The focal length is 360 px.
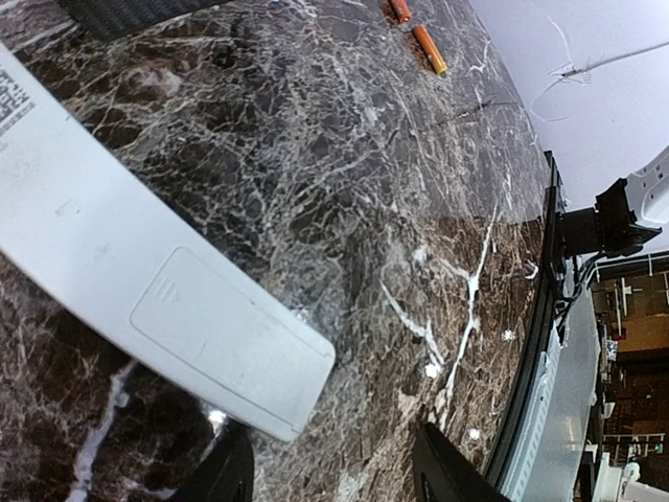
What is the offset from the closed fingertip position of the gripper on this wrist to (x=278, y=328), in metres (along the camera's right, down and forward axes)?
(-0.016, -0.032, 0.008)

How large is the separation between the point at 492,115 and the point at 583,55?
1.023 ft

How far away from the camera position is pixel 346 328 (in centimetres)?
14.7

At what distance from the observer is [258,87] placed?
0.14 m

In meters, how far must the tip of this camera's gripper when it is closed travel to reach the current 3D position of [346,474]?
0.06

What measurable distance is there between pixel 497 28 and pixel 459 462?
2.102ft

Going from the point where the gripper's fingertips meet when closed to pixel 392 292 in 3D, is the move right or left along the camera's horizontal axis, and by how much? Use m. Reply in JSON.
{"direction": "right", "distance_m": 0.030}

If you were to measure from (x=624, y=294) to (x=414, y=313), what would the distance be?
4.17m

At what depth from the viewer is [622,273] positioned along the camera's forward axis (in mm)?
585

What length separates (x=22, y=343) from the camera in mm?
69

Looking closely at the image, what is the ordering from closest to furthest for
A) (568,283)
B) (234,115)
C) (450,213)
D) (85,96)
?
(85,96), (234,115), (450,213), (568,283)

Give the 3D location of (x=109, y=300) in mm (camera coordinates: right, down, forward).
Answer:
(-49, 11, 70)

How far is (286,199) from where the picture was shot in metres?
0.14

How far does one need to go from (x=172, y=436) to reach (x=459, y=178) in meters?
0.23

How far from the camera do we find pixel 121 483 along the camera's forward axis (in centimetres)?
7.8

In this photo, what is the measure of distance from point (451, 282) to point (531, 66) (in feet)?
1.68

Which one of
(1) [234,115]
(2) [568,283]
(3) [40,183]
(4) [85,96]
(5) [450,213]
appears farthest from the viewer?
(2) [568,283]

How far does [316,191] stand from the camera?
148 mm

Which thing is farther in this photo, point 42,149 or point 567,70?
point 567,70

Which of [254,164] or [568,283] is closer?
[254,164]

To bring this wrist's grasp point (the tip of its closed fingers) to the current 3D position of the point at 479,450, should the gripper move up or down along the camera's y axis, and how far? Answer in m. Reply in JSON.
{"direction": "down", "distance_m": 0.088}

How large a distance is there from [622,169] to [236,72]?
691mm

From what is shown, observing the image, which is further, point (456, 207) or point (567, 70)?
point (567, 70)

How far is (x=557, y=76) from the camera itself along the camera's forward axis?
0.47 metres

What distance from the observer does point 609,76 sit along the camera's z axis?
41.3 centimetres

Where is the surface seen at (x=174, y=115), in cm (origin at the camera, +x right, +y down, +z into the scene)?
(-5.2, -4.7, 10.9)

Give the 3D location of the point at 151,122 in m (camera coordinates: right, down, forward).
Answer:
(-0.058, -0.043, 0.103)
